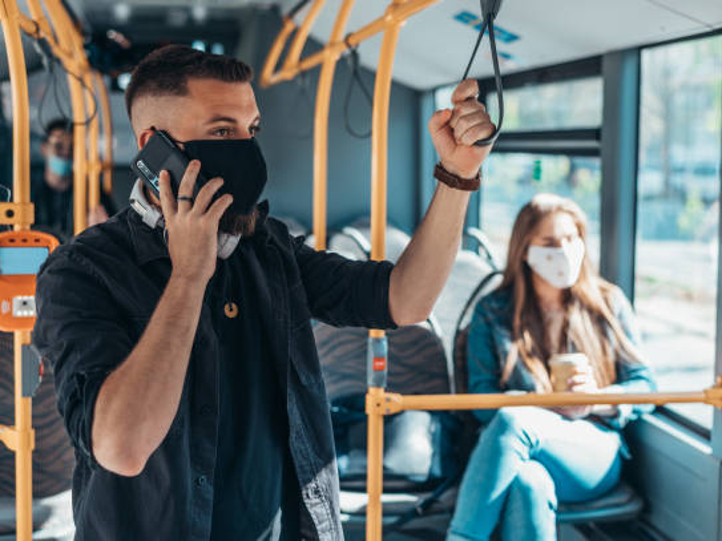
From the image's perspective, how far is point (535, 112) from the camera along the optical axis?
4316 mm

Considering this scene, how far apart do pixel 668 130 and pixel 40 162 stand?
572 cm

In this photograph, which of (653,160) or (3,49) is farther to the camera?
(3,49)

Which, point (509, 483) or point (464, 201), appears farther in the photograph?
point (509, 483)

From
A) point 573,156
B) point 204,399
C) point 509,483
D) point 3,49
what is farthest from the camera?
point 3,49

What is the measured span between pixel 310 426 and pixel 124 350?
1.37ft

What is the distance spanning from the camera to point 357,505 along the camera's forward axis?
288 cm

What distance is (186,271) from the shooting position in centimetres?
121

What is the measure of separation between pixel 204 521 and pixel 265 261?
49cm

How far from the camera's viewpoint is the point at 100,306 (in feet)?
4.12

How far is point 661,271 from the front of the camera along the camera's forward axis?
11.7ft

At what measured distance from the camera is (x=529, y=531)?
268cm

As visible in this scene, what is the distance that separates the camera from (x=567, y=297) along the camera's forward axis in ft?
10.4

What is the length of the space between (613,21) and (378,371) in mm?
1733

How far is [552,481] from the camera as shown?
281cm

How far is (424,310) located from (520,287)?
167 cm

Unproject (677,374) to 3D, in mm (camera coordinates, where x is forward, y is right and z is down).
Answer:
(3550, 1418, 465)

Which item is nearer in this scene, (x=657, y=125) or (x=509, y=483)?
(x=509, y=483)

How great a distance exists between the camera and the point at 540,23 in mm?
3510

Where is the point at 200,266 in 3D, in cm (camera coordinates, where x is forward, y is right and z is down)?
(122, -24, -1)

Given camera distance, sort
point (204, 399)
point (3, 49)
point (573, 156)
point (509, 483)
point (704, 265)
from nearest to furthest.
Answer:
point (204, 399) < point (509, 483) < point (704, 265) < point (573, 156) < point (3, 49)

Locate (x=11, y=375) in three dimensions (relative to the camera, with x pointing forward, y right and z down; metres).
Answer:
(2.89, -1.26, 0.38)

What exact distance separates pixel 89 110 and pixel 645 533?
16.8ft
